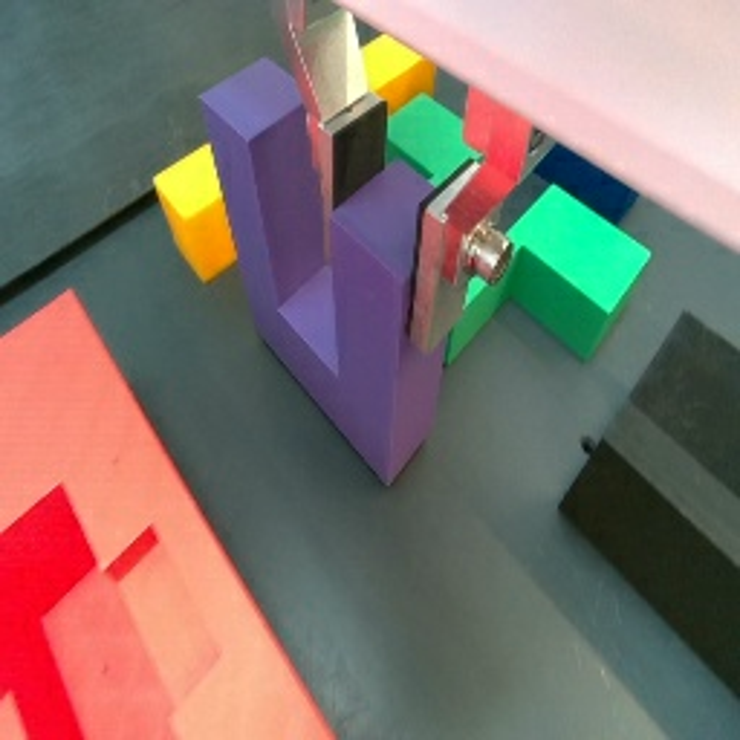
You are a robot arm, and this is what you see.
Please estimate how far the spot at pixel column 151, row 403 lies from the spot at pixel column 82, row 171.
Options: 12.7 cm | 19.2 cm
12.7 cm
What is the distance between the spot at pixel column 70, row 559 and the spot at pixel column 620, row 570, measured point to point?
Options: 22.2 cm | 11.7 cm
22.2 cm
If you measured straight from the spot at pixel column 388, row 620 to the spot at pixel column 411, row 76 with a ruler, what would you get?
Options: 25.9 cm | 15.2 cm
25.9 cm
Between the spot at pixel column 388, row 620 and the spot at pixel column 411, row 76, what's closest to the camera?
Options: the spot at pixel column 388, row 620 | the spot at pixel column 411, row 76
the spot at pixel column 388, row 620
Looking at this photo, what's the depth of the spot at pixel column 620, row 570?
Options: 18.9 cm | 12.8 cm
18.9 cm
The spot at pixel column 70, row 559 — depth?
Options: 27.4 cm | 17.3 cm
17.3 cm
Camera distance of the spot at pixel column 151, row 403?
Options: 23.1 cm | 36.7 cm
23.1 cm
